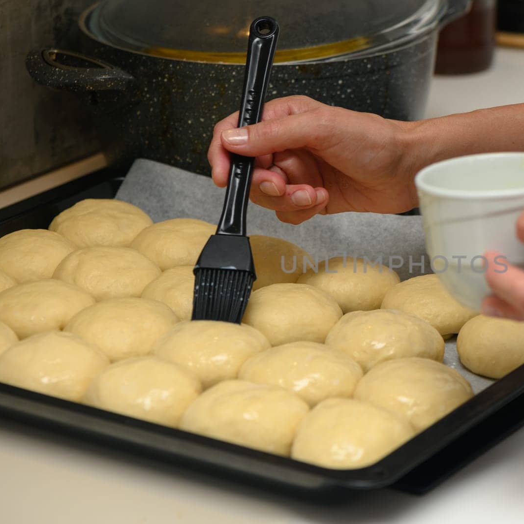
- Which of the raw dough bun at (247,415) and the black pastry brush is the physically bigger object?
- The black pastry brush.
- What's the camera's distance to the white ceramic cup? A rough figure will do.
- 28 in.
